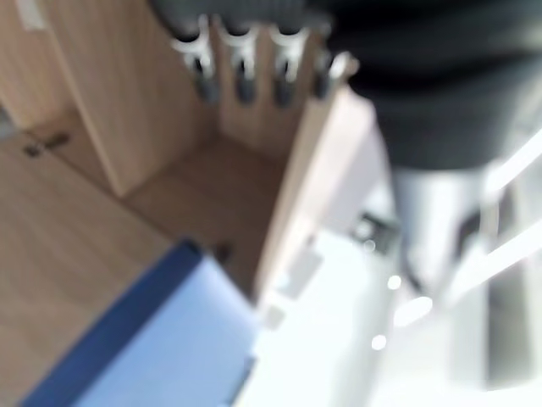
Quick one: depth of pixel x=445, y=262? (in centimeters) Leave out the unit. 19.4
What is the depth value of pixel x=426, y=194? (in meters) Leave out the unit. 0.141
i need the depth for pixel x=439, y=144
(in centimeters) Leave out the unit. 11.1
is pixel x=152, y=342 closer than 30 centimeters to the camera Yep.
